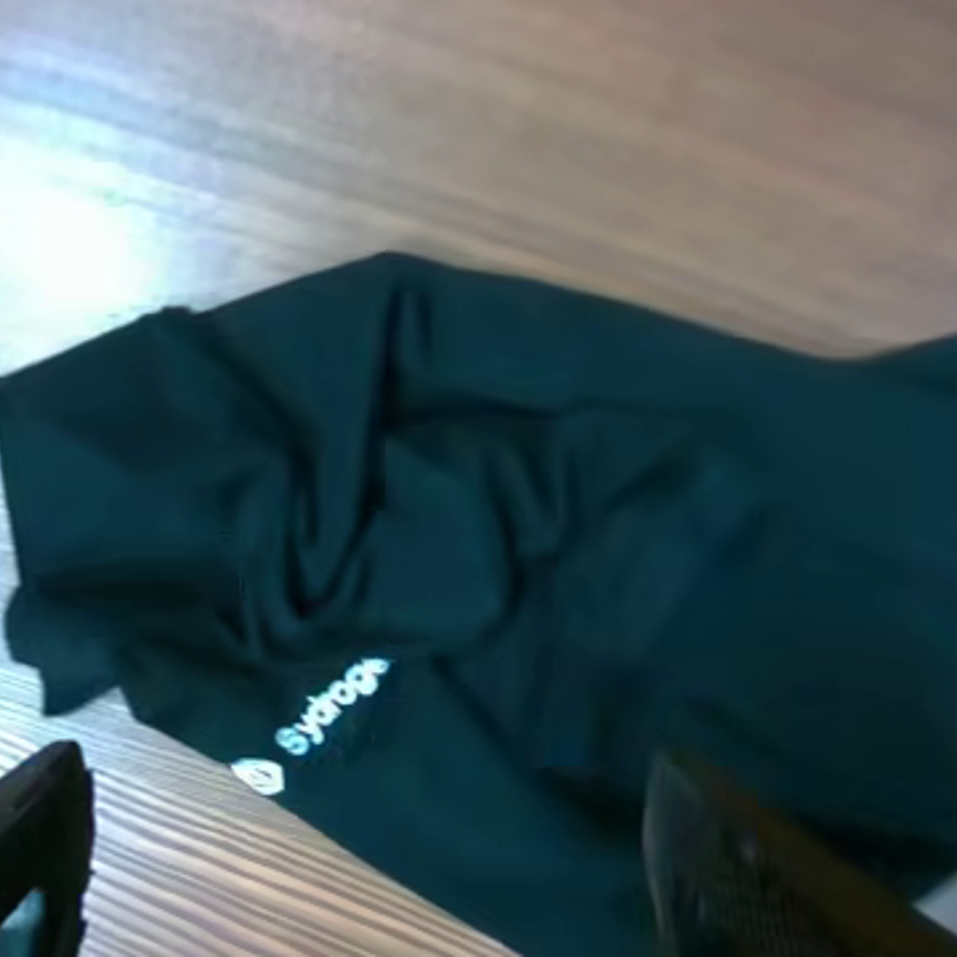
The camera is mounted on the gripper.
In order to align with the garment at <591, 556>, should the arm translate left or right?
Right
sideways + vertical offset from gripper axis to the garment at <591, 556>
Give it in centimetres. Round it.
9 centimetres to the right, then 11 centimetres down
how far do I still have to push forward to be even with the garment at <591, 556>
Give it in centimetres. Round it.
Around 22 centimetres
